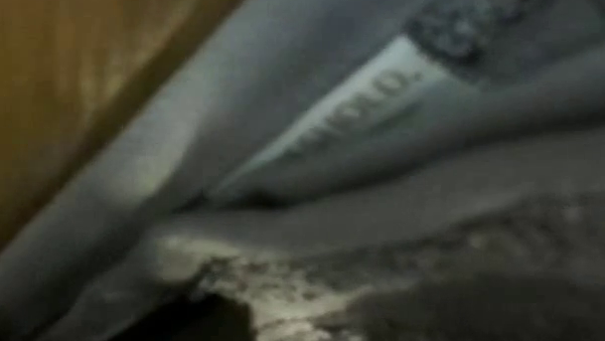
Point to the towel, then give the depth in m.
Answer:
[424, 92], 0.088 m

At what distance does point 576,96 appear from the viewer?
0.088m

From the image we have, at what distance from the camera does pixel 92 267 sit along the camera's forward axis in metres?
0.111

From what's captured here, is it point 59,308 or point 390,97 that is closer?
point 390,97

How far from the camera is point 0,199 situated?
10.8cm

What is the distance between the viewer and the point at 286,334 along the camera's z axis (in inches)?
4.40

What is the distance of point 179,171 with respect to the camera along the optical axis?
9.8 centimetres

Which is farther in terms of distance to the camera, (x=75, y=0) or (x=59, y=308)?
(x=59, y=308)

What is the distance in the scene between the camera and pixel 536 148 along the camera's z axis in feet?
0.296

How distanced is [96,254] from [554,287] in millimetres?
65

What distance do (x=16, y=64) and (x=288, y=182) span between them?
3.8cm

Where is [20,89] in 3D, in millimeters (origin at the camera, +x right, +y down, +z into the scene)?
(-36, -10, 92)

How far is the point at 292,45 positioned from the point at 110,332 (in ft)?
0.188

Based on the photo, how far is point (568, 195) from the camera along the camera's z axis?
8.9 cm

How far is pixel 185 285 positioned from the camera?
109 millimetres

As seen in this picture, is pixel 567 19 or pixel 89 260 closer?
pixel 567 19

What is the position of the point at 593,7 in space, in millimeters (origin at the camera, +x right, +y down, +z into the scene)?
(32, -18, 81)

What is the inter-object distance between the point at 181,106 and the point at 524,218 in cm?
4.4
